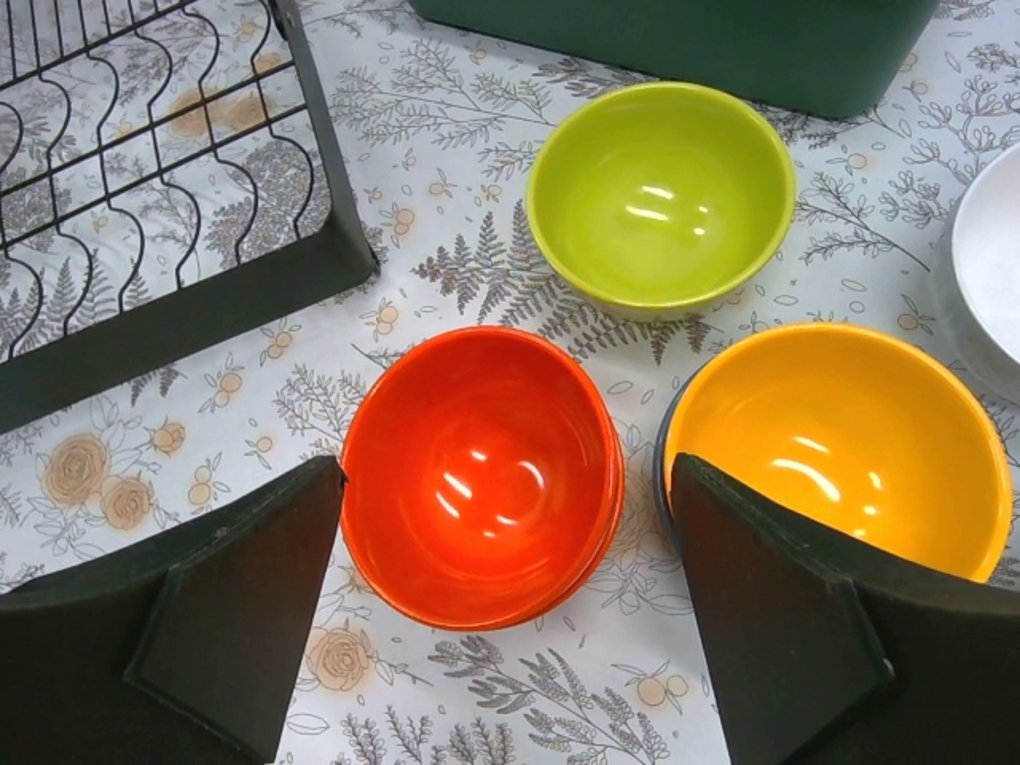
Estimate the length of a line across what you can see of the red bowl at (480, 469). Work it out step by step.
Actual size ≈ 10.9 cm
Edges: (479, 630), (486, 328)
Size in pixels = √((486 − 479)² + (630 − 328)²) = 302 px
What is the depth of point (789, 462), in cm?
24.8
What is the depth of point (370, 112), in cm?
38.0
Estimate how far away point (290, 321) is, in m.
0.346
